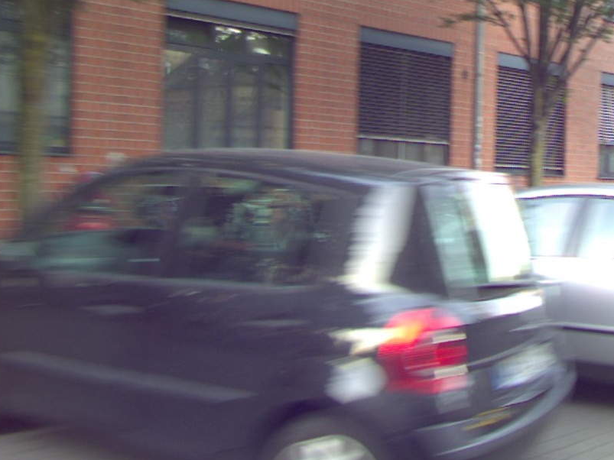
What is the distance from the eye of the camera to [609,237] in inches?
184

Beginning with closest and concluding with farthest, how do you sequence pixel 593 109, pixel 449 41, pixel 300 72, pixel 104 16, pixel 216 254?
pixel 216 254 → pixel 104 16 → pixel 300 72 → pixel 449 41 → pixel 593 109

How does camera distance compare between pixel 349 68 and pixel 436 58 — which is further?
pixel 436 58

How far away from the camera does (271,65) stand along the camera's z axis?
1492 cm

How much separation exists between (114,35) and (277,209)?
29.5 ft

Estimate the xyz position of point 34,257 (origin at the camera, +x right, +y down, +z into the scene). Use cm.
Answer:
(-133, 13, 403)

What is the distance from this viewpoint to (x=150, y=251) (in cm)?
363

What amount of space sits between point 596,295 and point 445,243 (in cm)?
202

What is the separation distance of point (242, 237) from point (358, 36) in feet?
35.7

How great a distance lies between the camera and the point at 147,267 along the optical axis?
367 cm

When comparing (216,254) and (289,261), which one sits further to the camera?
(216,254)

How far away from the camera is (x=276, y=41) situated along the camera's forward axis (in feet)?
48.4

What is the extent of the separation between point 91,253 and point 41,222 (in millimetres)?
287

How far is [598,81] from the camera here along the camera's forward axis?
1739 centimetres

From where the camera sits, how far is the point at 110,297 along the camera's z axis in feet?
11.9

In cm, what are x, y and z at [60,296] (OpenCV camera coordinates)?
(-117, 31, 392)

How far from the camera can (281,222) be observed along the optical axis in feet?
10.8

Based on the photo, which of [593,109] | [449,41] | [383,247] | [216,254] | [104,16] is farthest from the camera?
[593,109]

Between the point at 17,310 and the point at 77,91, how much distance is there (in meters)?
7.76

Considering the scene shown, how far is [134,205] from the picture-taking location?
145 inches

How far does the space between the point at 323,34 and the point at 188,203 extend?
34.0 ft

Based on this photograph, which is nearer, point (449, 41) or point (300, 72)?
point (300, 72)

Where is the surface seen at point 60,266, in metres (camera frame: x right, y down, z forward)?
(-1.21, 0.17, 4.03)
